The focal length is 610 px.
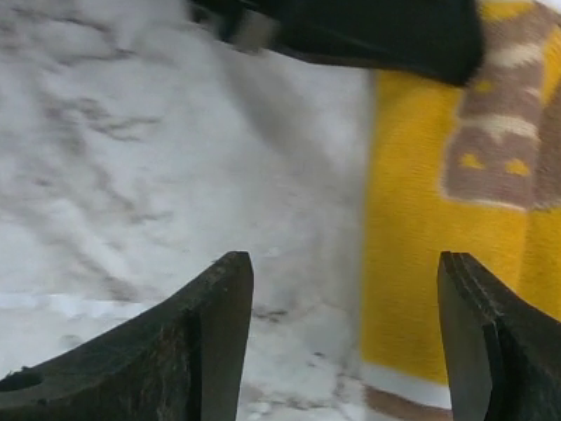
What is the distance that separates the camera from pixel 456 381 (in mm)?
125

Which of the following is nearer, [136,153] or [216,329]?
[216,329]

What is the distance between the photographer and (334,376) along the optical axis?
217 mm

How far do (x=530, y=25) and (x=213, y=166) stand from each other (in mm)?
115

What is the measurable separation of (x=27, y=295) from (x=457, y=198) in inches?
5.80

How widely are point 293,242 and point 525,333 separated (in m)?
0.131

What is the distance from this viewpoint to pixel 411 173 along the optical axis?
0.633ft

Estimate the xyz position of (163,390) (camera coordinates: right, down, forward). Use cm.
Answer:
(-1.6, 2.5, 8.8)

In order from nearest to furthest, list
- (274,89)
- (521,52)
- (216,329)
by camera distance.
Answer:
(216,329) → (521,52) → (274,89)

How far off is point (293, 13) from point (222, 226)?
0.322 ft

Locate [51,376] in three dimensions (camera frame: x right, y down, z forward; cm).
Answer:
(-2.8, 2.1, 8.2)

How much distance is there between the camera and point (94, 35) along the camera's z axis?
0.212 meters

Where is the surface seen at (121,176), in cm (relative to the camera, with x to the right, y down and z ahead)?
(-5.3, -1.2, 21.5)

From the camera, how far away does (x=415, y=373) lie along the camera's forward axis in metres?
0.194

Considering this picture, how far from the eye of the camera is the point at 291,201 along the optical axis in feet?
0.699

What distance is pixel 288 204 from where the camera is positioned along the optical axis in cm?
21.3

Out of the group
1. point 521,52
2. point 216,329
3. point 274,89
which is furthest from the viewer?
point 274,89

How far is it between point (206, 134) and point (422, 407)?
0.116 metres

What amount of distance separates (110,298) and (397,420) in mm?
107

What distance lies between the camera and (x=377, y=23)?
6.30 inches

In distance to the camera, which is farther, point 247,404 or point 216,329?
point 247,404

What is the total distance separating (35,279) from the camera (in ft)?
0.720

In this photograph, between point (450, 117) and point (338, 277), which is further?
point (338, 277)
